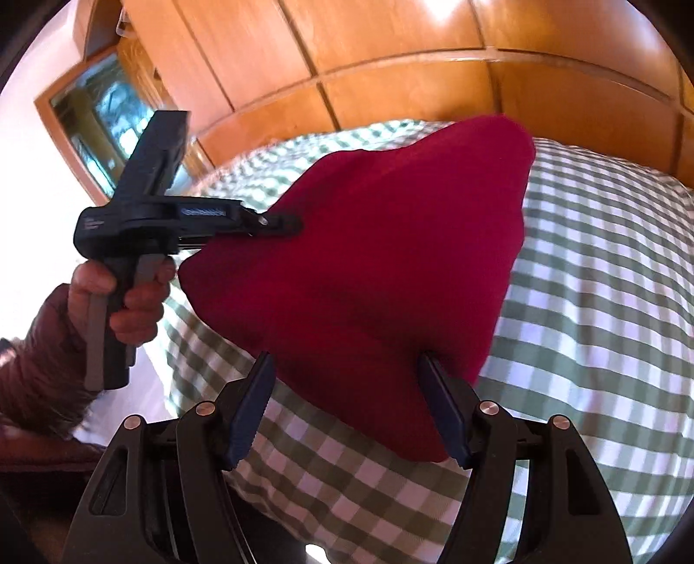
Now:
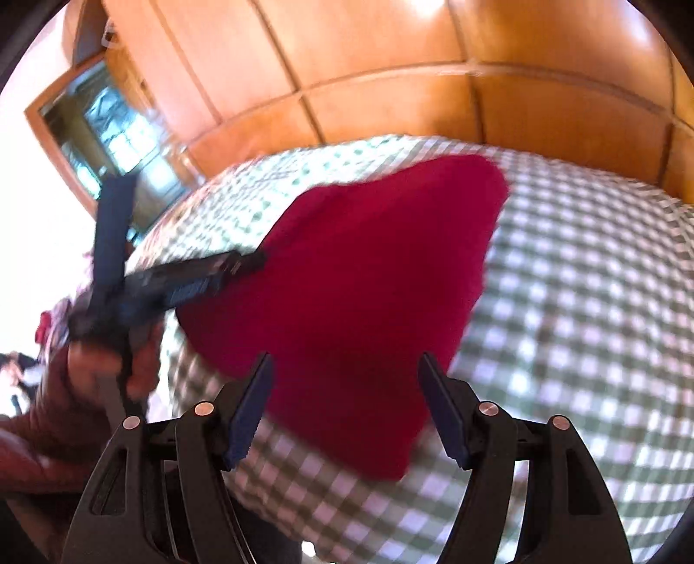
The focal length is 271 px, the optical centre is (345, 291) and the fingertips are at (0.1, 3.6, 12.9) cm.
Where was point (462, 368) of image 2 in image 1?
[507, 330]
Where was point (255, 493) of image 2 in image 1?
[259, 485]
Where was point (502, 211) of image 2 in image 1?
[530, 177]
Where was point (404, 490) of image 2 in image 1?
[448, 476]
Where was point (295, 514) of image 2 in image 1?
[306, 511]
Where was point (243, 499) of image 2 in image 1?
[244, 492]
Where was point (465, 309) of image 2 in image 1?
[503, 268]
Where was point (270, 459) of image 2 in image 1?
[278, 446]
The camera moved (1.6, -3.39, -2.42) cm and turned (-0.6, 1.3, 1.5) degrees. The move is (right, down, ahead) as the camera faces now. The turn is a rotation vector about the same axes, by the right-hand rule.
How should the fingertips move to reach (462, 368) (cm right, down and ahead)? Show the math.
Match in image 1: (507, 330)
Lens distortion: too large to triangulate
Estimated depth ~ 18.5 cm
Right of the camera ~ 8.8 cm
Down from the camera ~ 5.9 cm
From the fingertips = (right, down, depth) - fingertips = (8.8, 5.9, 18.5) - (0.1, 3.6, 12.9) = (8.7, 2.3, 5.6) cm
Between the fingers? no
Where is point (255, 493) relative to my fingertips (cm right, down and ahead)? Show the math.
Match in image 1: (259, 485)
Lens distortion: too large to triangulate
Estimated depth ~ 18.1 cm
Right of the camera ~ -8.1 cm
Down from the camera ~ 18.0 cm
From the fingertips = (right, down, depth) - fingertips = (-8.1, 18.0, 18.1) - (0.1, 3.6, 12.9) = (-8.2, 14.4, 5.2) cm
Between the fingers? no
